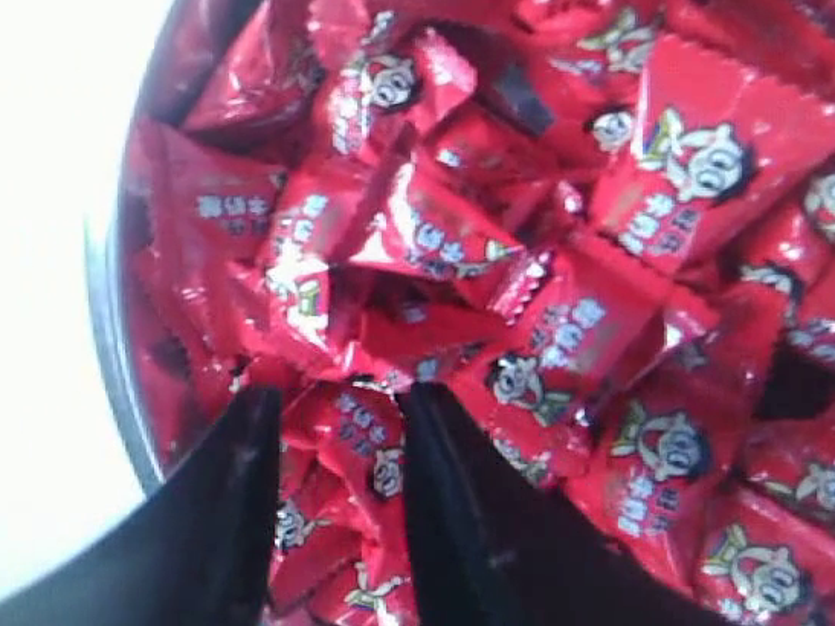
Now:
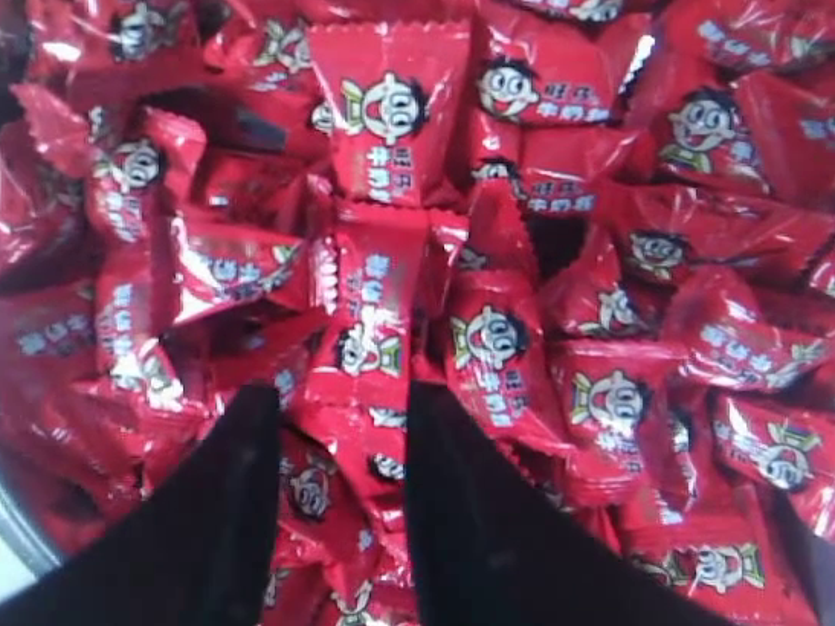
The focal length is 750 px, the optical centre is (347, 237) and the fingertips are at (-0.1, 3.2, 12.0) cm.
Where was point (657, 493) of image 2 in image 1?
out of view
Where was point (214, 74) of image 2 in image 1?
[519, 28]
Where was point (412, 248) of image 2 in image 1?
[636, 314]
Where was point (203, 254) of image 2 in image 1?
[416, 210]
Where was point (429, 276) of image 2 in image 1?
[634, 350]
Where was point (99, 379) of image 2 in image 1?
[252, 269]
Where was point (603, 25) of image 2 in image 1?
out of view
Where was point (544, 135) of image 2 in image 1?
out of view
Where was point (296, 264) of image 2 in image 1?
[500, 265]
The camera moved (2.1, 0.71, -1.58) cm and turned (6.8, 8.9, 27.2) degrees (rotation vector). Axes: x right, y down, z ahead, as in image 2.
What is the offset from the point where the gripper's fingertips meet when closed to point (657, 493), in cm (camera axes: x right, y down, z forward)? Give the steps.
Same point in image 1: out of view, so can't triangulate
Depth by eye ≈ 16.7 cm
Right of the camera = (x - centre x) · depth / focal length = (657 - 347) · 16.7 / 750 = 6.9 cm
Down from the camera = (y - centre y) · depth / focal length = (493 - 237) · 16.7 / 750 = 5.7 cm
Offset = (right, down, depth) - fingertips = (6.9, 5.7, 16.7) - (-0.1, 3.2, 12.0) = (7.0, 2.5, 4.7) cm
Between the fingers? no
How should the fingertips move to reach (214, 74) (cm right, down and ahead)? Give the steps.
Same point in image 1: (519, 28)
Lens distortion: small
With the camera's turn undone = (519, 28) rotated by (-6.8, -8.9, -27.2) degrees = (312, 94)
Parallax in x = 312 - 214 = 98 px
Pixels from centre = 312 - 347 = -35 px
Depth = (focal length · move right - pixels from centre · move ahead) / parallax = (750 · 2.1 - (-35) · (-1.58)) / 98 = (1575 - 55.3) / 98 = 1519.7 / 98 = 15.5 cm
Right of the camera = (x - centre x) · depth / focal length = (214 - 347) · 15.5 / 750 = -2.7 cm
Down from the camera = (y - centre y) · depth / focal length = (74 - 237) · 15.5 / 750 = -3.4 cm
Offset = (right, down, depth) - fingertips = (-2.7, -3.4, 15.5) - (-0.1, 3.2, 12.0) = (-2.6, -6.6, 3.5) cm
Between the fingers? no
